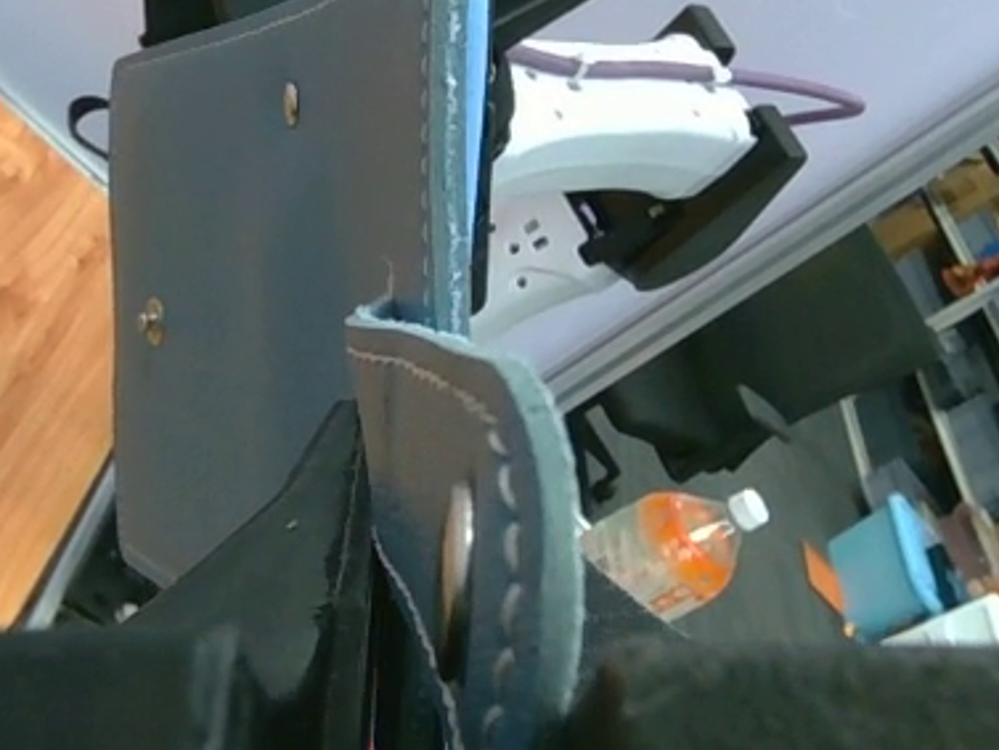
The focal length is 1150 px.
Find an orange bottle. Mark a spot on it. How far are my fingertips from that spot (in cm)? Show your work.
Where the fingertips would meet: at (419, 420), depth: about 14.9 cm
Orange bottle: at (666, 541), depth: about 94.3 cm
Ahead = object depth - fingertip depth = 94.3 - 14.9 = 79.4 cm
Right of the fingertips: about 19.9 cm
Down from the fingertips: about 20.0 cm
Distance = sqrt(ahead^2 + right^2 + down^2) = sqrt(79.4^2 + 19.9^2 + 20.0^2) = 84.3 cm
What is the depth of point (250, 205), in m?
0.182
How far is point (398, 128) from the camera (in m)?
0.129
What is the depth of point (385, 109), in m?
0.134
